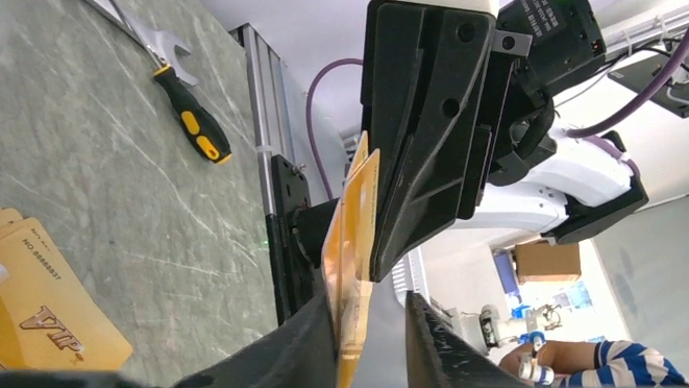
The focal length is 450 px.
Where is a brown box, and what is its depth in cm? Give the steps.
Location: (548, 264)
Edge pixels: (515, 262), (580, 260)
Span in the image = sqrt((580 - 515)**2 + (262 - 260)**2) = 65 px
Real span ~ 34.7 cm
Distance = focal length * real span / span in the image = 450 * 34.7 / 65 = 240.2 cm
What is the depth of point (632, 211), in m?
0.511
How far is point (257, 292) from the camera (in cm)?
40.3
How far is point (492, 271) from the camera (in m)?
2.561
